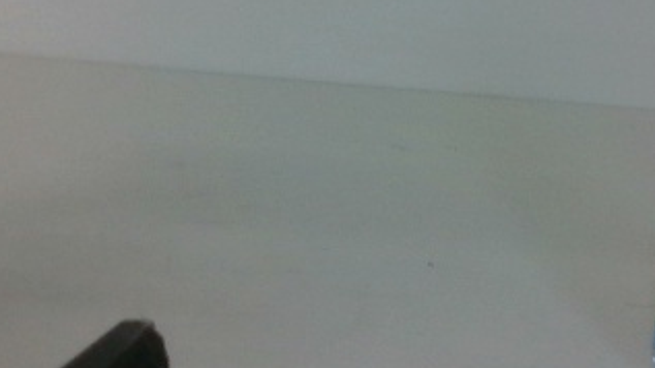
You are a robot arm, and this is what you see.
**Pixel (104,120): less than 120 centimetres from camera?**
Yes.

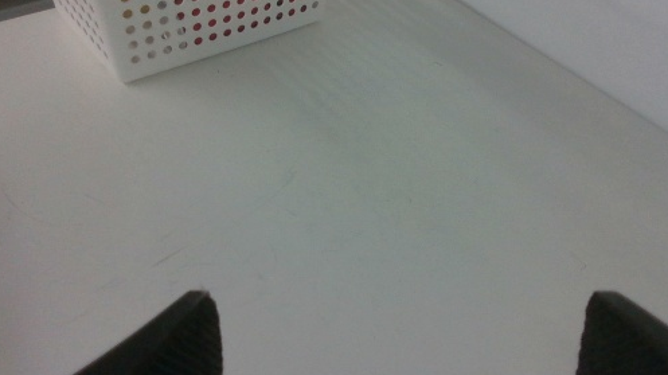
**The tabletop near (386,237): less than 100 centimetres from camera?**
Yes.

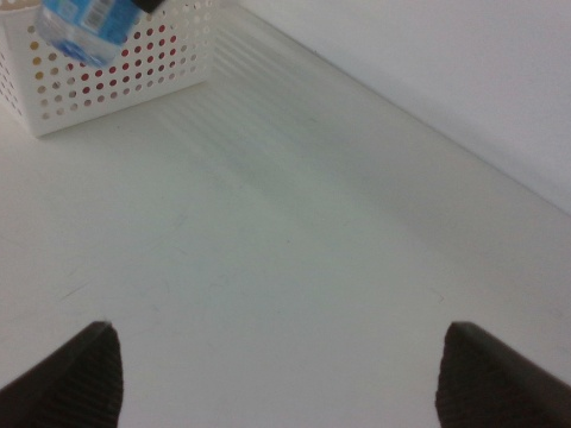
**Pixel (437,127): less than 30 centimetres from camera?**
No.

